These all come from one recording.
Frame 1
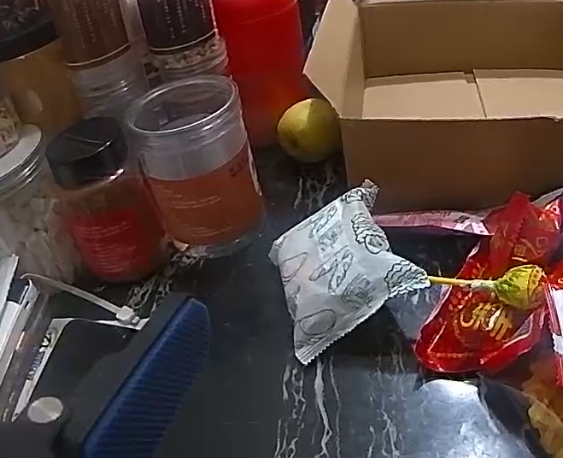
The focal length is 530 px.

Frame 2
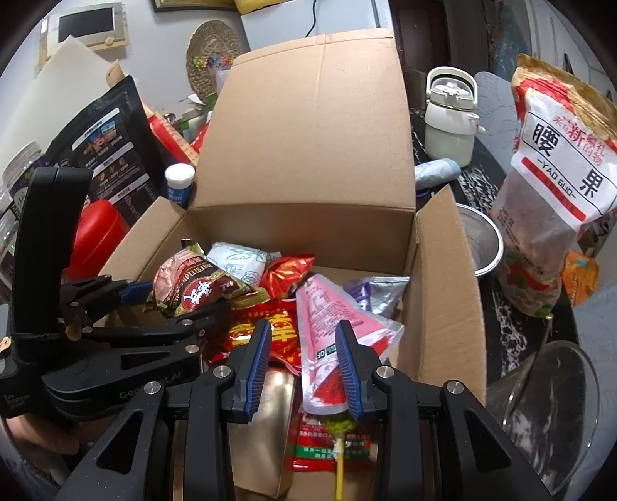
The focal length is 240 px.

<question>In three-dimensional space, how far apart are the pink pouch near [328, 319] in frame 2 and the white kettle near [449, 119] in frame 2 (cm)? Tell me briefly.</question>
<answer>Around 36.8 centimeters.</answer>
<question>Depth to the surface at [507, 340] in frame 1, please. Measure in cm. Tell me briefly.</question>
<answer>Depth: 25.0 centimeters.</answer>
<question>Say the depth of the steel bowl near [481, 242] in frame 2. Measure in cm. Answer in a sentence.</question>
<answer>I'd say 19.9 centimeters.</answer>
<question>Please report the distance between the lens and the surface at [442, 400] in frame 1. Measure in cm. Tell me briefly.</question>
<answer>Maybe 27.2 centimeters.</answer>
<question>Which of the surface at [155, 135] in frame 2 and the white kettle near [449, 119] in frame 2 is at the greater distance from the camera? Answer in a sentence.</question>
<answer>The white kettle near [449, 119] in frame 2 is further.</answer>
